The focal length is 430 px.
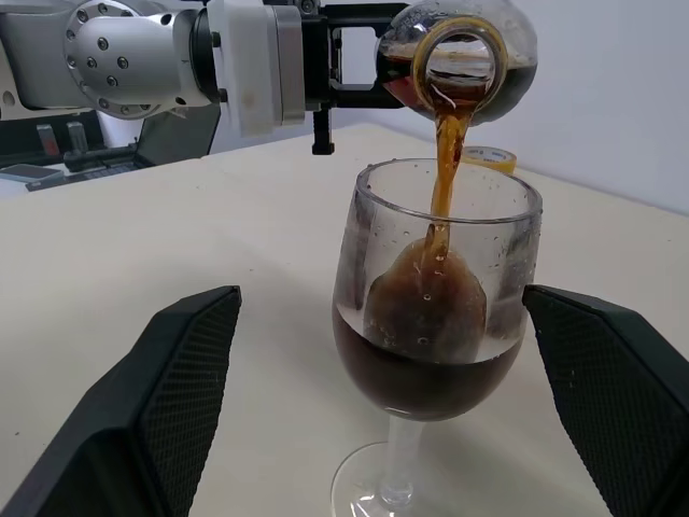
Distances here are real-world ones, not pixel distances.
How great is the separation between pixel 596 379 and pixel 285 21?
6.34 inches

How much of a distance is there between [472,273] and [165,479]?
10.3cm

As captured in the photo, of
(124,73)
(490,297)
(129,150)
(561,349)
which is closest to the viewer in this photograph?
(561,349)

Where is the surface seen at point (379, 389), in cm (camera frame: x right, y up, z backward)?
(1.4, -4.7, -15.3)

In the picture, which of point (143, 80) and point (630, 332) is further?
point (143, 80)

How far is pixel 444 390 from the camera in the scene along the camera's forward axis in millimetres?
145

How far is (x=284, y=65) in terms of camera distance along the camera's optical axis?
176mm

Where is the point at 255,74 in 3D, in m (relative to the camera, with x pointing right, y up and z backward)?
(-0.034, 0.076, -0.176)

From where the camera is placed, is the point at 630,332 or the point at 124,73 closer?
the point at 630,332

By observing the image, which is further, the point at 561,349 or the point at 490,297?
the point at 490,297

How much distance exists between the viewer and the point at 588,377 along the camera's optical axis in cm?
7.8

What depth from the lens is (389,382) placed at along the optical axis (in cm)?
14.9

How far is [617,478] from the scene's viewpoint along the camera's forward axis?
70 mm

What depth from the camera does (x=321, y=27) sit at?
17.3 cm

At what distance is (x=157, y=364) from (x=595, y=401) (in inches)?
2.95

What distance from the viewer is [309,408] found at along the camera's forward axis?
281 mm

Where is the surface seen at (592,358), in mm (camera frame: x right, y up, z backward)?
(46, -18, -77)

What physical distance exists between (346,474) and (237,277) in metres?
0.23

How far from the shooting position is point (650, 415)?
0.06 meters

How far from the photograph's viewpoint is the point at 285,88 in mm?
181

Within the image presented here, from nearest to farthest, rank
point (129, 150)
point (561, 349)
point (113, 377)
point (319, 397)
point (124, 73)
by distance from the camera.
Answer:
point (113, 377)
point (561, 349)
point (124, 73)
point (319, 397)
point (129, 150)

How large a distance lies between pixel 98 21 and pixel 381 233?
17.9cm

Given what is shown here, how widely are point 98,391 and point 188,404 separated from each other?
15 mm
